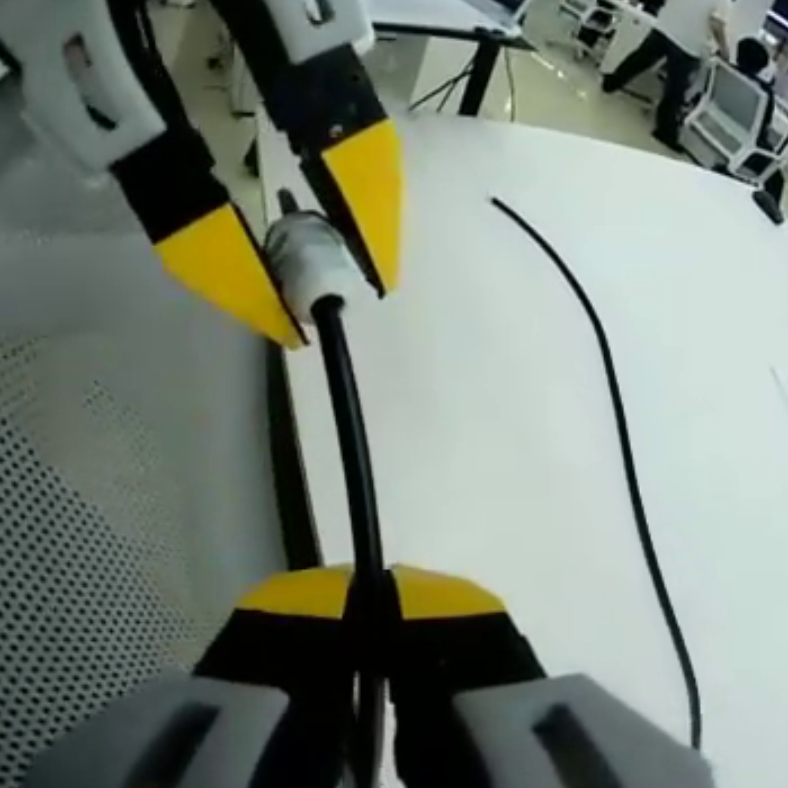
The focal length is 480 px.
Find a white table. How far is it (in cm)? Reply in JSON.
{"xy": [514, 379], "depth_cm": 35.4}
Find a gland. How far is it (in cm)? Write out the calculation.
Position in the image: (302, 257)
Edges: (284, 287), (349, 250)
Span in the image = √((349 − 284)² + (287 − 250)²) = 75 px
Real span ≈ 1.9 cm
Depth = focal length × real span / span in the image = 480 × 1.9 / 75 = 12.2 cm
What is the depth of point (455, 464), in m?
0.305
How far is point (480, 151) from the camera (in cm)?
53.9
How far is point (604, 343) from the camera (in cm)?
39.8
